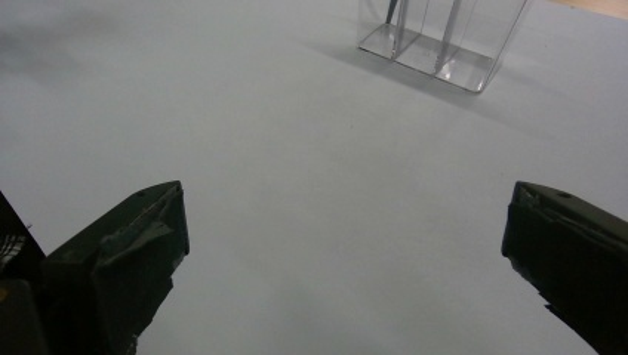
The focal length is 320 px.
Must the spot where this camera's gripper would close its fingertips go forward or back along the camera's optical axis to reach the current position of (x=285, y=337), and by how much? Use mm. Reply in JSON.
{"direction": "forward", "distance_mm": 59}

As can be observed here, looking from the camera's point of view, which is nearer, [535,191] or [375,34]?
[535,191]

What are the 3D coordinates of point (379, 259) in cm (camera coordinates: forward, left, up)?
(19.4, -4.0, -5.0)

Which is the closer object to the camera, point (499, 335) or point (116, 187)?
point (499, 335)

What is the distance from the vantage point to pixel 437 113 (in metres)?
0.263

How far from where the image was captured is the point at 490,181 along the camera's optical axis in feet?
0.730

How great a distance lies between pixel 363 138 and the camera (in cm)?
25.1

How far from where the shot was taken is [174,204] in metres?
0.080

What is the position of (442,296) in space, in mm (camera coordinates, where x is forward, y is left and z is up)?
(180, -72, -67)

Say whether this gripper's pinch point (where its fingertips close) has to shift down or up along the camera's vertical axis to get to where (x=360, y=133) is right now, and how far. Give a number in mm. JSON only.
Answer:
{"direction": "up", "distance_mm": 41}

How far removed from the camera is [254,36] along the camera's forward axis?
344mm

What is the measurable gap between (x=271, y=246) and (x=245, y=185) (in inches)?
2.05

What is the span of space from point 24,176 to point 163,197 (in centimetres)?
25.1

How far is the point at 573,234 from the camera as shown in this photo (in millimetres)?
68

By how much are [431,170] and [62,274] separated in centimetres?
21.8

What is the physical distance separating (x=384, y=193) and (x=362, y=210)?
2.1 centimetres

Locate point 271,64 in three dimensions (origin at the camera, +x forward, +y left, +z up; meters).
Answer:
(0.313, 0.040, 0.110)

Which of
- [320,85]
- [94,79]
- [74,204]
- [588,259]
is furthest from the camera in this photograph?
[94,79]

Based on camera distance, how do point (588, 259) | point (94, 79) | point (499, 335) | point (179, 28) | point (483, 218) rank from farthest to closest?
point (179, 28) > point (94, 79) > point (483, 218) > point (499, 335) > point (588, 259)

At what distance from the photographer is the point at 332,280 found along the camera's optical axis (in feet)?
0.618

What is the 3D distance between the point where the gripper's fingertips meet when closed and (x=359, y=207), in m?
0.106

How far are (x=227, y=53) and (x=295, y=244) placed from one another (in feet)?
0.730

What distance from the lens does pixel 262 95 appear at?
28.7 centimetres

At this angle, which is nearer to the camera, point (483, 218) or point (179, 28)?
point (483, 218)

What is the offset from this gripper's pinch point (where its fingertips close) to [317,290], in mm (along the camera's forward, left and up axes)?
(73, 6, -59)

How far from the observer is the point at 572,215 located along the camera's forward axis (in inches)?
2.76

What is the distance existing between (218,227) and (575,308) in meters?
0.187
